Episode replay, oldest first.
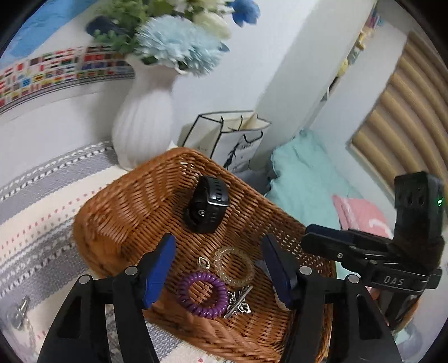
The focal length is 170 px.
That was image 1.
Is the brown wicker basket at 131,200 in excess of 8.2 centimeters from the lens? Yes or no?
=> Yes.
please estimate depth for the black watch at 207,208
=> 17.3 centimeters.
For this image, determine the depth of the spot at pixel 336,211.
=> 57.6 centimeters.
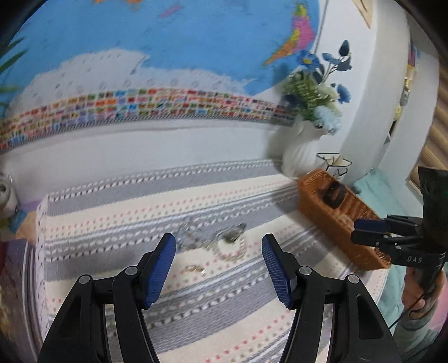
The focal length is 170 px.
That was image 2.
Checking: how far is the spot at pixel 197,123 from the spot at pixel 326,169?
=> 49.9 centimeters.
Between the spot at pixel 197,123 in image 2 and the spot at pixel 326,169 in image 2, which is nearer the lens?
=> The spot at pixel 197,123 in image 2.
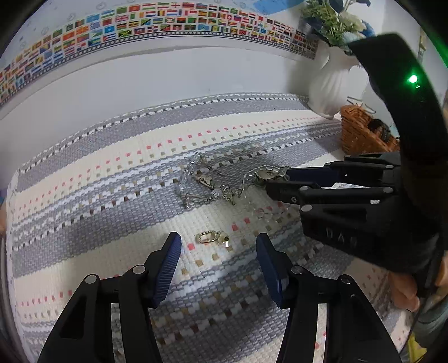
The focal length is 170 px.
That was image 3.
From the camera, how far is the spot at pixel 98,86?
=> 15.9 centimeters.
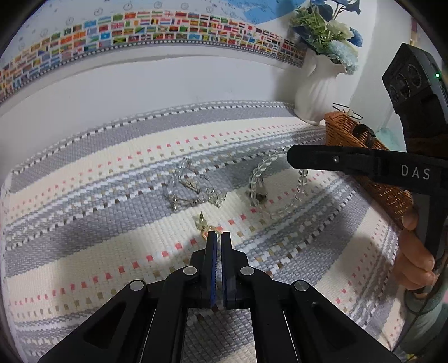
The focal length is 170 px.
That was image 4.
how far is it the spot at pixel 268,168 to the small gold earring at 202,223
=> 11.4 centimeters.
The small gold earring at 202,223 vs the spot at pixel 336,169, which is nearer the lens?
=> The spot at pixel 336,169.
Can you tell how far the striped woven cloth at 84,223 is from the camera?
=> 12.3 centimeters.
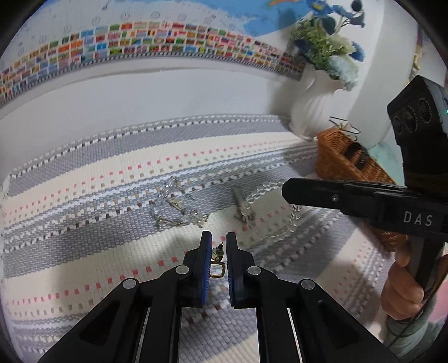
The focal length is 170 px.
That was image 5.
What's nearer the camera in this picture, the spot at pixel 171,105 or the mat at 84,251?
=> The mat at 84,251.
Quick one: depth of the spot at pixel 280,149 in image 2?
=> 51.7 centimeters.
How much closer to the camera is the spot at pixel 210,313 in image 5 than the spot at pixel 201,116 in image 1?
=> 27.2 centimeters.
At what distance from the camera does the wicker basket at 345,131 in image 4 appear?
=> 19.7 centimeters.
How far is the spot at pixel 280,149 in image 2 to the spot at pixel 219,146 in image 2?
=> 23.4 centimeters.
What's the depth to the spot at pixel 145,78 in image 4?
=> 19.8 centimeters.
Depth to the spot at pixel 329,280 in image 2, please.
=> 6.6 centimeters.
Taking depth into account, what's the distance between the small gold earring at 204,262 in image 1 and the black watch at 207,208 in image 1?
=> 6.2 centimeters.
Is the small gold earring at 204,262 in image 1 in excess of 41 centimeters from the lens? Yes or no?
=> No.
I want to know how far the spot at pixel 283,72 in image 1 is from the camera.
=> 53.7 centimeters.
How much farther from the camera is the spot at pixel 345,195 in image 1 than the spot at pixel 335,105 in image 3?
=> 40.1 centimeters.
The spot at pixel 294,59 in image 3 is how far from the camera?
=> 27.7 centimeters.
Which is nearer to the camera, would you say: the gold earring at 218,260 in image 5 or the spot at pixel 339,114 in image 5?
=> The gold earring at 218,260 in image 5.
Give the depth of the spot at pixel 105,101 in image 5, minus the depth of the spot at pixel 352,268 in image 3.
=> 6.9 centimeters.
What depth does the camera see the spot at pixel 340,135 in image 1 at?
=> 99.0 centimeters.
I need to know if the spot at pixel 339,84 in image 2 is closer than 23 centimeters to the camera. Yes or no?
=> No.
